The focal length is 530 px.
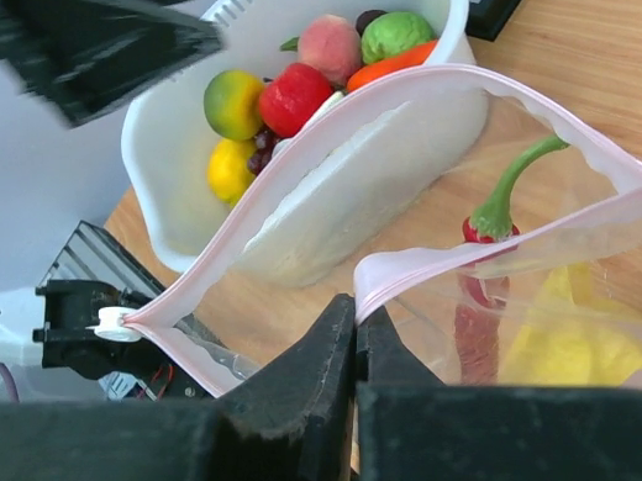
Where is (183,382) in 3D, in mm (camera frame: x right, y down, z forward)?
(-149, 157, 599)

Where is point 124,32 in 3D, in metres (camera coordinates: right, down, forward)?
(-0.092, -0.098, 0.261)

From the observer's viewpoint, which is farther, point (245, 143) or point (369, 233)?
point (245, 143)

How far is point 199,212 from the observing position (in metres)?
0.568

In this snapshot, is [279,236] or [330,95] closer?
[279,236]

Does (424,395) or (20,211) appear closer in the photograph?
(424,395)

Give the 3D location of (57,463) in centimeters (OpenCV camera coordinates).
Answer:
(-1.6, 1.3, 3.4)

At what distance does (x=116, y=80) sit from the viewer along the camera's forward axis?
27.3cm

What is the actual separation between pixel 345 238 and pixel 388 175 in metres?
0.079

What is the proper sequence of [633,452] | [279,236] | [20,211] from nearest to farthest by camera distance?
[633,452], [279,236], [20,211]

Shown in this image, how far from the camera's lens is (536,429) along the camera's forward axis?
0.031 metres

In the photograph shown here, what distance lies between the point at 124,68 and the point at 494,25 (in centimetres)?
40.3

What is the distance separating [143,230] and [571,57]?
22.63 inches

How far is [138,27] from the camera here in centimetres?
26.1

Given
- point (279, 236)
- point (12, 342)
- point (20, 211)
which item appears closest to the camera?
point (279, 236)

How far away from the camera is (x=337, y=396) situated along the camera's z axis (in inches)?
3.46

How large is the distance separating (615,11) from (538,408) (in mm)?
557

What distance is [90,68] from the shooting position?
26.6cm

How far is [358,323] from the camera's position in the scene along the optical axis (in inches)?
4.95

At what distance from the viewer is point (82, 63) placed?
0.264 meters

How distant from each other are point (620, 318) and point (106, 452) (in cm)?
41.6

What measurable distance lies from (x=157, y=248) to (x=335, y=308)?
0.375 m

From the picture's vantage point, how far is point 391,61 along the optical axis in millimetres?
511
